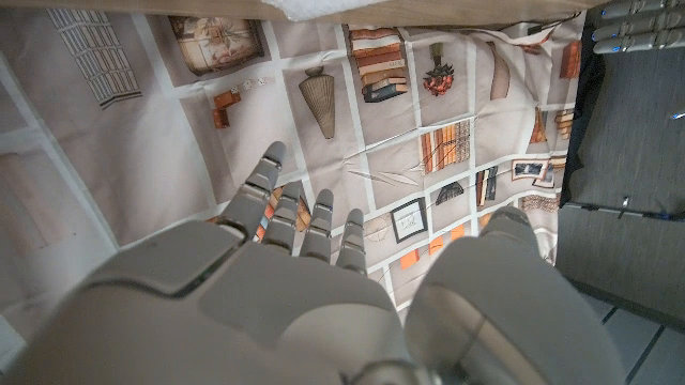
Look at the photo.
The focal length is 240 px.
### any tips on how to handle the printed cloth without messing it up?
hold it gently by the edges and smooth it out flat so it doesn't crease or tear.

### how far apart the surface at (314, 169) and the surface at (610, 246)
Roughly 205.6 centimetres.

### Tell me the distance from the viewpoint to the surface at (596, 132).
Roughly 140.8 centimetres.

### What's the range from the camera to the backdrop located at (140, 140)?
Roughly 40.7 centimetres.

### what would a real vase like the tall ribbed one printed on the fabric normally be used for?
it's normally used for holding flowers or just as decoration.

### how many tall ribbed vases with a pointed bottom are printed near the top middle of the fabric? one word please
one

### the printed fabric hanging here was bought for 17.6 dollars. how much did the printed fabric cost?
it cost 17.6 dollars.

